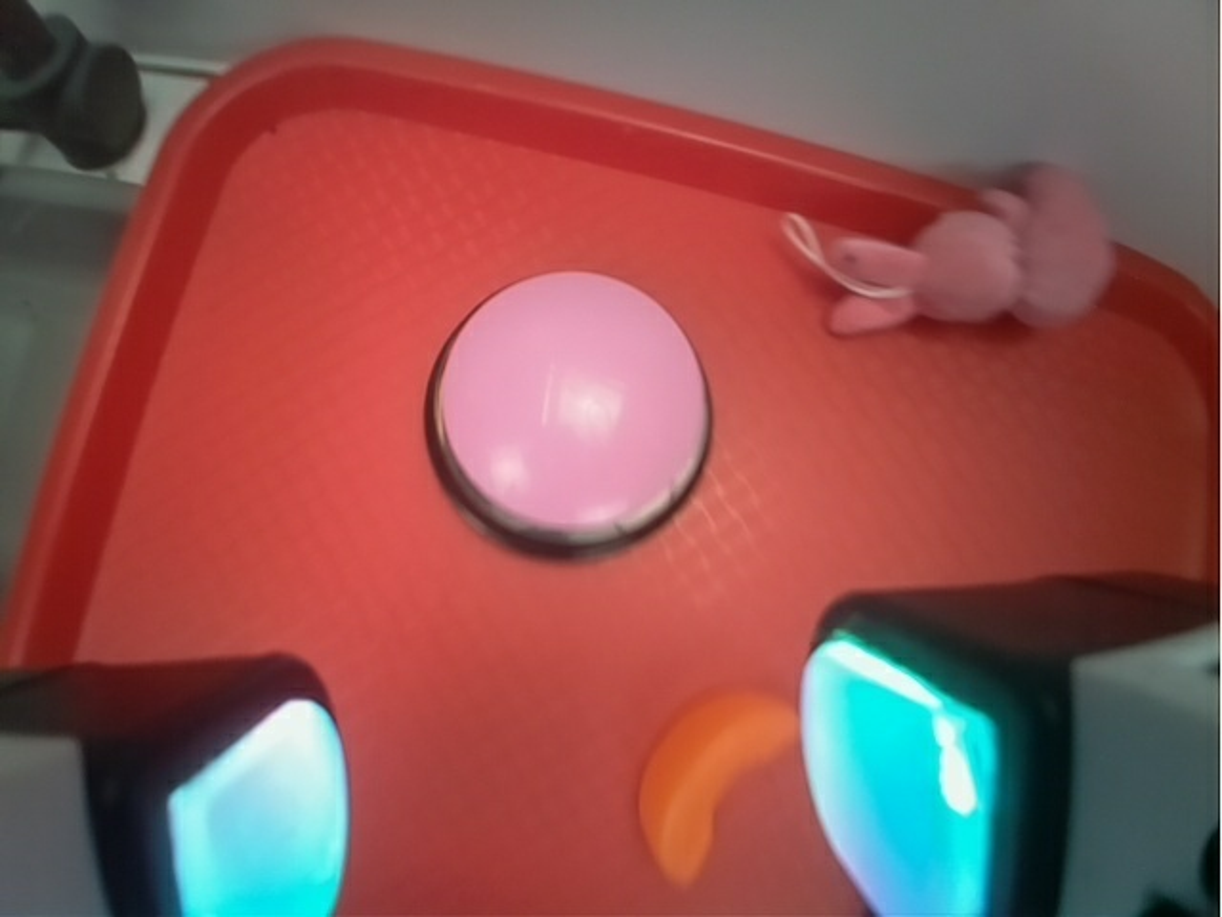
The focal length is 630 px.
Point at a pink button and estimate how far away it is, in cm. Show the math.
Pixel: (568, 405)
Endpoints: (500, 293), (643, 530)
Apparent size = √((643 - 500)² + (530 - 293)²) = 277 px
Real size ≈ 7.6 cm
Depth = focal length · real size / apparent size = 630 · 7.6 / 277 = 17.3 cm
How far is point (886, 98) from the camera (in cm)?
19.0
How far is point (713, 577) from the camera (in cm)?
19.7
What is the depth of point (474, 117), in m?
0.213
